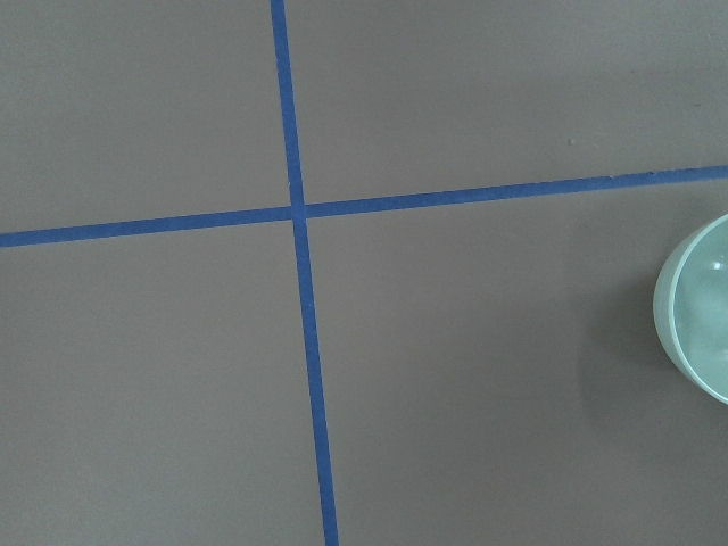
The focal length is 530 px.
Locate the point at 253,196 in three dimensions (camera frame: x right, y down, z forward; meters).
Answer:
(-0.081, -0.058, 0.385)

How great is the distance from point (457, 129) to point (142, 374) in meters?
0.291

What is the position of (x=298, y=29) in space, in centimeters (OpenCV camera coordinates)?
(-4.8, -18.0, 38.6)

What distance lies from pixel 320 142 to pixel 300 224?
62 mm

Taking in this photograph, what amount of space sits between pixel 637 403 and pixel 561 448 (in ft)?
0.220

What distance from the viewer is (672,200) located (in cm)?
39.7

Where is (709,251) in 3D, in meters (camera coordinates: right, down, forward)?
(0.253, -0.018, 0.388)

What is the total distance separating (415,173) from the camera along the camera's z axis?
39.0 centimetres

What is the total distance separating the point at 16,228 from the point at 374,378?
280mm

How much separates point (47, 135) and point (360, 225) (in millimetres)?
234

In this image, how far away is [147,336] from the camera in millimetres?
383

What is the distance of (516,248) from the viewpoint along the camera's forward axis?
0.393 meters

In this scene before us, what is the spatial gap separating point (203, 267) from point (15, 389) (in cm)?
16.0

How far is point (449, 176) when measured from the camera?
0.391 meters

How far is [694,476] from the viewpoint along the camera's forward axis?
39.8 cm

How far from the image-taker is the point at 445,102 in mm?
390

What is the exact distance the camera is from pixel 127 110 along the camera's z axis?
38.2cm

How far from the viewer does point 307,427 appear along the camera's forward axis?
15.25 inches
